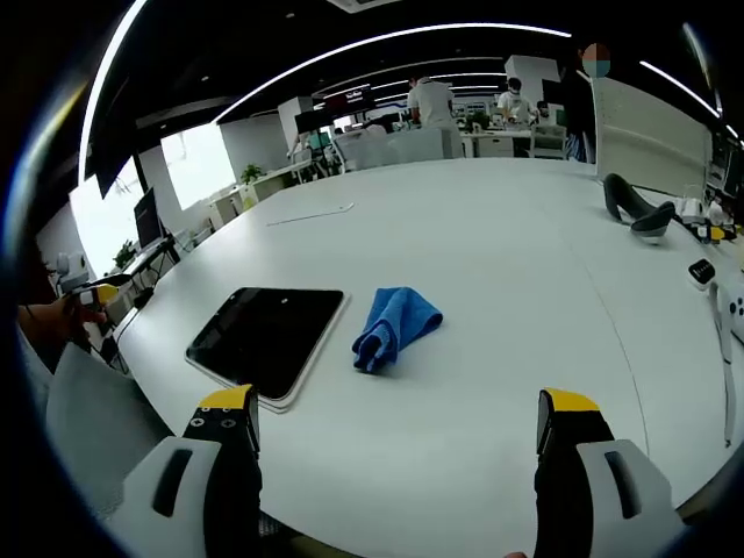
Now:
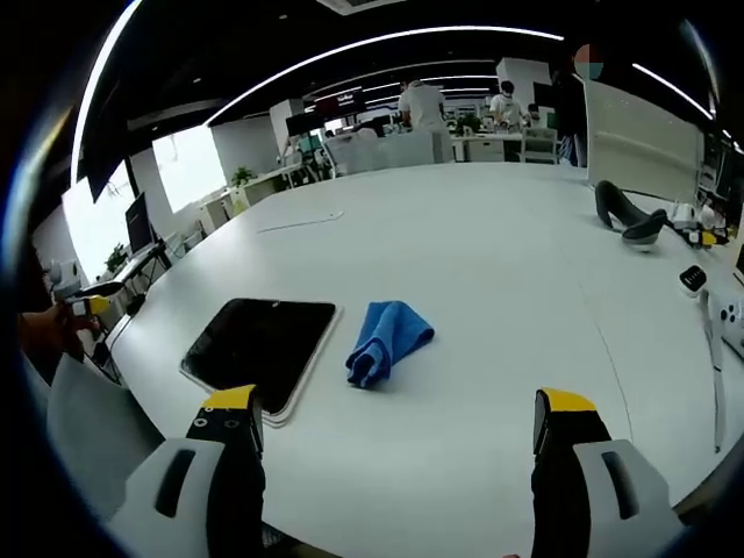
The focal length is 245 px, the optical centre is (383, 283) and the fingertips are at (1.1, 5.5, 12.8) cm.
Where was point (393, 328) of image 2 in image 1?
[401, 312]
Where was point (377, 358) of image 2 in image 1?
[384, 340]
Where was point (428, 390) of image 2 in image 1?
[435, 376]
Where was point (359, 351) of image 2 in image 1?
[366, 334]
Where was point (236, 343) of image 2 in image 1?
[243, 331]
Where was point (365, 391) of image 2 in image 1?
[371, 376]
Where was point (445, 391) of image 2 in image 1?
[453, 377]
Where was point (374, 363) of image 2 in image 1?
[381, 345]
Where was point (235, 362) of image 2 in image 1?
[241, 349]
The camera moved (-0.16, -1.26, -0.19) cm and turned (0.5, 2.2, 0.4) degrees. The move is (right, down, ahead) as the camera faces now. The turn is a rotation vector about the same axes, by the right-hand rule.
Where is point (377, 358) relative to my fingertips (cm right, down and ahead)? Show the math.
In image 1: (384, 340)
Lens distortion: small
With the camera's turn undone = (384, 340) rotated by (-0.5, -2.2, -0.4) degrees = (375, 342)
Shift in y = 342 − 358 = -16 px
Pixels from centre = 342 − 283 = 59 px
Depth = (focal length × move down − pixels from centre × move ahead) ÷ shift = (245 × (-1.26) − 59 × (-0.19)) ÷ (-16) = (-308.7 − (-11.21)) ÷ (-16) = -297.49 ÷ (-16) = 18.6 cm
Right of the camera ≈ -0.5 cm
Down from the camera ≈ 5.9 cm
Offset = (right, down, depth) − fingertips = (-0.5, 5.9, 18.6) − (1.1, 5.5, 12.8) = (-1.6, 0.4, 5.8) cm
Between the fingers? no
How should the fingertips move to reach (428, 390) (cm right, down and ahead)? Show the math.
In image 1: (435, 376)
Lens distortion: too large to triangulate
Depth ≈ 19.0 cm
Right of the camera ≈ 3.8 cm
Down from the camera ≈ 9.0 cm
Offset = (right, down, depth) − fingertips = (3.8, 9.0, 19.0) − (1.1, 5.5, 12.8) = (2.7, 3.5, 6.2) cm
Between the fingers? no
